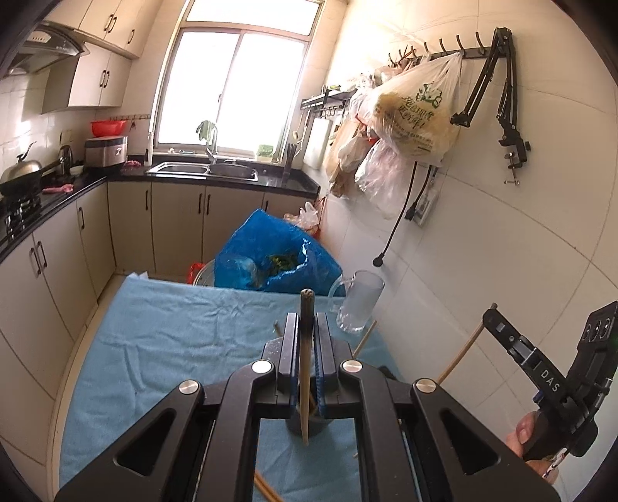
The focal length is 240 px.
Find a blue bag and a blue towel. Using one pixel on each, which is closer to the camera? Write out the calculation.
Blue bag: pixel (243, 265), depth: about 82.2 cm
Blue towel: pixel (162, 335), depth: about 42.1 cm
Compare the depths: 42.1 < 82.2
Answer: blue towel
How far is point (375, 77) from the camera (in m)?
0.646
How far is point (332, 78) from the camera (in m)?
1.405
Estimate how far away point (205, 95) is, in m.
1.485
